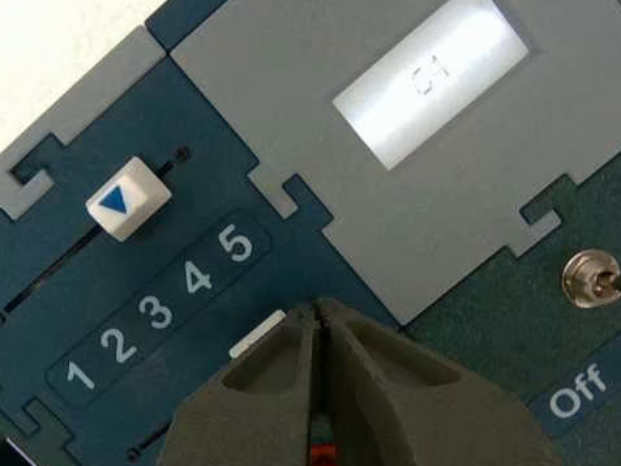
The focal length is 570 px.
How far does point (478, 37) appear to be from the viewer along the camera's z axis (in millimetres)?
154

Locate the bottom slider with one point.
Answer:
[256,332]

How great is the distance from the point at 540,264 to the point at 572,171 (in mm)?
27

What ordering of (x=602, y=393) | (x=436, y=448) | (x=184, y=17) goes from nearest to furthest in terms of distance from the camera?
(x=436, y=448)
(x=184, y=17)
(x=602, y=393)

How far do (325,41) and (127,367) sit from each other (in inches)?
4.24

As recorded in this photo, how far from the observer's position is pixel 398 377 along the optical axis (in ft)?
0.308

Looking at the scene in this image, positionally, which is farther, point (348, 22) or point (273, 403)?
point (348, 22)

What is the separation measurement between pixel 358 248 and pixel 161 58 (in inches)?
2.95

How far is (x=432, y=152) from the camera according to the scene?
0.521 ft

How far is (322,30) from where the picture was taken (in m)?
0.150

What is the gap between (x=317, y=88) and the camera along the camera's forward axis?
0.502ft

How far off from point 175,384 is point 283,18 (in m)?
0.107

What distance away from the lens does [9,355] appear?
159mm

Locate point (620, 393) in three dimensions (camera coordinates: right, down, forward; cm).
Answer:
(9.3, 4.8, 17.5)

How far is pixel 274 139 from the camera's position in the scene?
154 mm

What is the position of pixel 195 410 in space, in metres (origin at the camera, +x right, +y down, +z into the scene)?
(-0.017, 0.026, 0.082)

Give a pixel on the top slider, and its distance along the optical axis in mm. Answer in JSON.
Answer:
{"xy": [127, 200], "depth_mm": 138}

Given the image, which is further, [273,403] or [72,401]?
[72,401]

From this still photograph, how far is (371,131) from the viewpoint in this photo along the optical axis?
6.16 inches
